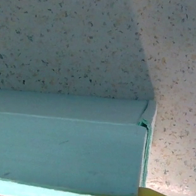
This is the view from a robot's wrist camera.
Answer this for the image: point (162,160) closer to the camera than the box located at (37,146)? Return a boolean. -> False
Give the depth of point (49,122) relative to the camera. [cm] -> Around 12.3 cm.
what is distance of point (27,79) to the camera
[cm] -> Around 22.6 cm.
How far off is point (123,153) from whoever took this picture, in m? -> Around 0.099 m.
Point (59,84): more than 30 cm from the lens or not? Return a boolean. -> False
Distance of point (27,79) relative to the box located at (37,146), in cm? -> Around 12.8 cm.
